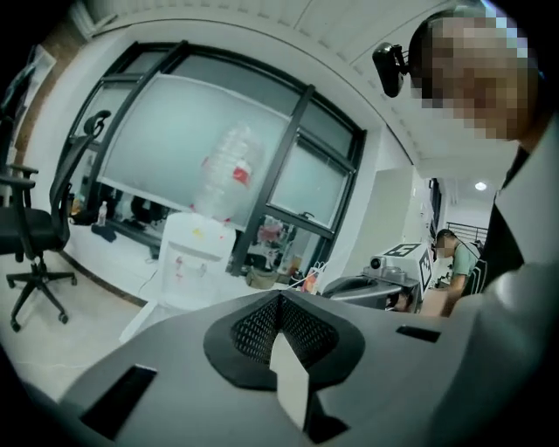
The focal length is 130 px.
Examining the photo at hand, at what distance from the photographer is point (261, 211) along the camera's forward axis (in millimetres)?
1134

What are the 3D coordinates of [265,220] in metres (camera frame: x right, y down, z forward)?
(-0.144, -0.040, 1.311)

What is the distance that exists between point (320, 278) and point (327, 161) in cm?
128.0

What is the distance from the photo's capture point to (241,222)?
1.16 metres

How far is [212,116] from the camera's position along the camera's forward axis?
0.93 meters

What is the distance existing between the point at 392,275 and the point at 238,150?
2.138 feet

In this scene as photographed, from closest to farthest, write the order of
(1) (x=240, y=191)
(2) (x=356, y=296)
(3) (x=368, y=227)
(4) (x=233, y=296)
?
(2) (x=356, y=296)
(1) (x=240, y=191)
(4) (x=233, y=296)
(3) (x=368, y=227)

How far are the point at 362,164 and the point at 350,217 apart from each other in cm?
71.9

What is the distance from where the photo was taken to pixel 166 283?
47.4cm

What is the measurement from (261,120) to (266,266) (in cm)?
154.5

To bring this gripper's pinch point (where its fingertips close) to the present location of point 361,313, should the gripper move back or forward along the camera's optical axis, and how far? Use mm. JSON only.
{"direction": "back", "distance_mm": 52}

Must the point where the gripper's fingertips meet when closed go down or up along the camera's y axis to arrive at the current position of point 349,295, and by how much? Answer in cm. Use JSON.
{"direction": "down", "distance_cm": 2.4}

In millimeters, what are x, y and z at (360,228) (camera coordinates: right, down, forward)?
(803, 39, 1186)

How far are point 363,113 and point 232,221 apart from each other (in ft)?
6.60

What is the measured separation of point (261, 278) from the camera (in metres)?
1.03

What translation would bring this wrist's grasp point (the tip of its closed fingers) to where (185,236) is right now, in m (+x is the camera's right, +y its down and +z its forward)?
(-0.392, -0.005, 0.362)

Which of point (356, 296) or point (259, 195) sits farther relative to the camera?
point (259, 195)

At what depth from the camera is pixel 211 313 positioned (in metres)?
0.06

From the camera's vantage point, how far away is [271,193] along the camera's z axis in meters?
1.16

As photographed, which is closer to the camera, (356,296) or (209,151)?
(356,296)

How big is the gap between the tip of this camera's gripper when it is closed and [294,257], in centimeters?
151.5

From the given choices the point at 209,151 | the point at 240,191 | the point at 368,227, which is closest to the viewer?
the point at 240,191

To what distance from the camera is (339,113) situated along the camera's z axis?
1.33 meters

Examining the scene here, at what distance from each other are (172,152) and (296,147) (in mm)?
1178

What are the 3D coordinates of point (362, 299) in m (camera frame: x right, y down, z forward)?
(0.091, 0.083, 0.118)

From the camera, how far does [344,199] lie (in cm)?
143.1
